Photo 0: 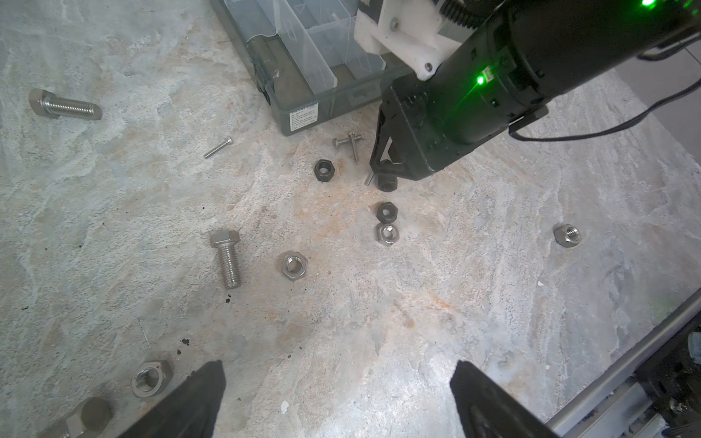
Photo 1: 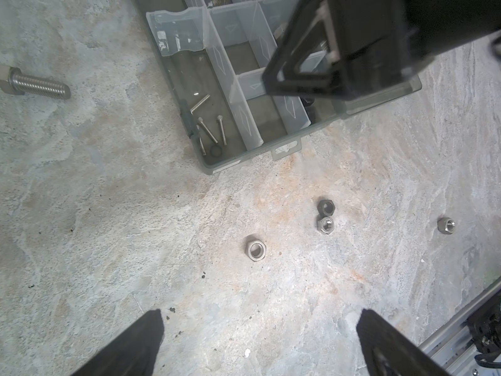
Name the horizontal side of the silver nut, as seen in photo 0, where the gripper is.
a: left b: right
b
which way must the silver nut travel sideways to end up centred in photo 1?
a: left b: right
a
